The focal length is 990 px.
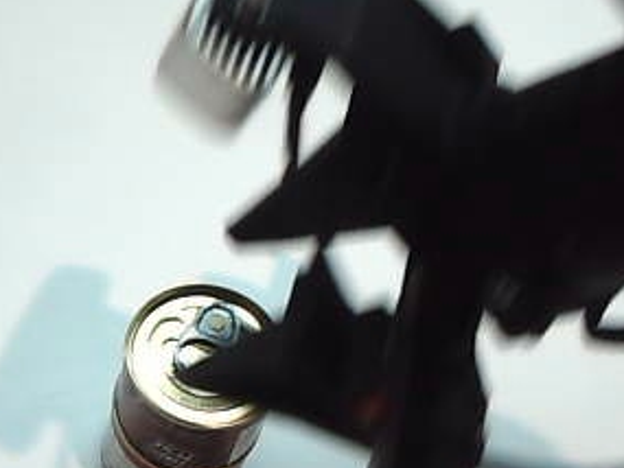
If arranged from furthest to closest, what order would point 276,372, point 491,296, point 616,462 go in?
point 616,462
point 276,372
point 491,296

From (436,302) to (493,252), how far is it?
0.064ft

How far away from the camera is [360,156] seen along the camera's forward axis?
0.27 m

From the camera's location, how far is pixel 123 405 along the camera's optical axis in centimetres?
33.4

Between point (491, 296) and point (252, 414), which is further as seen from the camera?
point (252, 414)

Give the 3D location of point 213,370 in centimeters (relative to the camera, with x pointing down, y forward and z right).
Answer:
(4.2, 31.0, -3.1)

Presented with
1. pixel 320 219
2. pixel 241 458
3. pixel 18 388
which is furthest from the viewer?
pixel 18 388

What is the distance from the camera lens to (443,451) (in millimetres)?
237

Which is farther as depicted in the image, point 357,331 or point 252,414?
point 252,414

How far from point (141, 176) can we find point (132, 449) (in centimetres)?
15.9

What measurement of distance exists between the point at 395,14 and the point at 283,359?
0.10 m

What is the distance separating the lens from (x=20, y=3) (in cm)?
51.4

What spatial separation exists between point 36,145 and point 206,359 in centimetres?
18.6

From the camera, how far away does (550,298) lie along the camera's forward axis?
0.25m

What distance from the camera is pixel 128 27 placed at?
526 mm

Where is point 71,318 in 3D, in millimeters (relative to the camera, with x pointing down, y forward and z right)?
(34, 406, -98)

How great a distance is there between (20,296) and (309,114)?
0.19 meters

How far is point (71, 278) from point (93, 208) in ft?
0.13

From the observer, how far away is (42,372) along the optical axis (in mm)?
388

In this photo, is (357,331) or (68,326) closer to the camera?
(357,331)

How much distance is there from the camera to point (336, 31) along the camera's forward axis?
0.736 feet

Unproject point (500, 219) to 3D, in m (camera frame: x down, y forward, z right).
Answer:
(-0.004, 0.244, 0.046)

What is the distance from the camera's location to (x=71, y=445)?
1.228 feet
